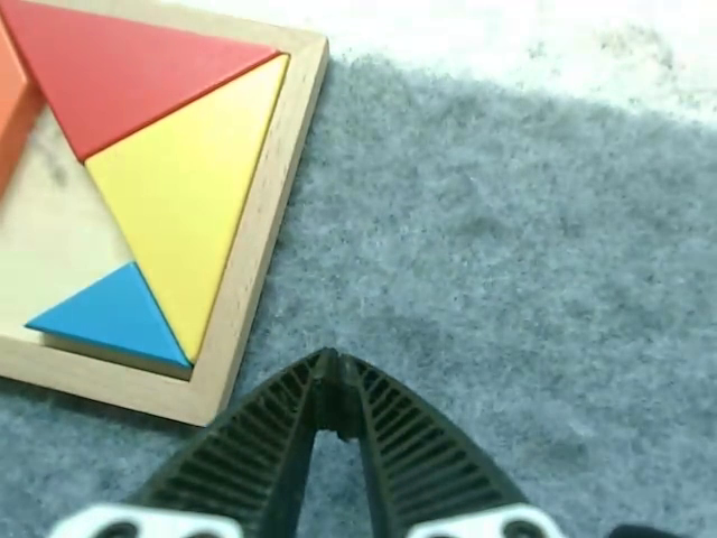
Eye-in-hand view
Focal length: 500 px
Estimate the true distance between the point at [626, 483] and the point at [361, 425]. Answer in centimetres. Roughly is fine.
8cm.
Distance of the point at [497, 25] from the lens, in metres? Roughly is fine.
0.16m.
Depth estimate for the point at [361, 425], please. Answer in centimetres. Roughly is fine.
11cm.
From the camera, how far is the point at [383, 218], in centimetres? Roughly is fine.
15cm.
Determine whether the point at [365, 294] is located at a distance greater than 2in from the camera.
Yes.
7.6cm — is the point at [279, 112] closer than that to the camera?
No.
